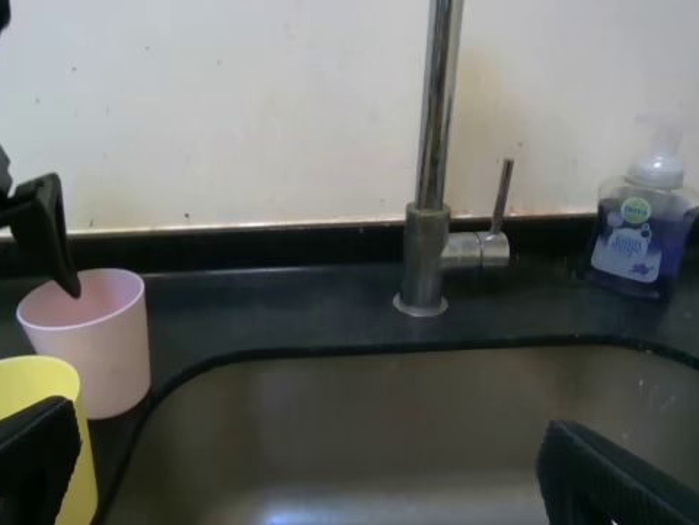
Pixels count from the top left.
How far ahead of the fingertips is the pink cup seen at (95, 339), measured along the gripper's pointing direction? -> approximately 14.9 centimeters
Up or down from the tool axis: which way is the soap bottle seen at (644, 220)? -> down
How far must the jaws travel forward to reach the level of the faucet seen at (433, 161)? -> approximately 28.4 centimeters
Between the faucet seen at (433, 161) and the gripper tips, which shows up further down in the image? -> the gripper tips
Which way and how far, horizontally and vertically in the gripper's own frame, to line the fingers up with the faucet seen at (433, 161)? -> 8.9 centimeters to the right, 2.7 centimeters down
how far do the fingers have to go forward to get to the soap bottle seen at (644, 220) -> approximately 29.9 centimeters
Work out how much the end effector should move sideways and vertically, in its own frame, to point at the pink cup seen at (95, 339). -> 12.7 centimeters to the left, 9.5 centimeters down
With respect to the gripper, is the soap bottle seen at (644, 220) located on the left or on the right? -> right
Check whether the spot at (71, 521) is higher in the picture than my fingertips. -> no
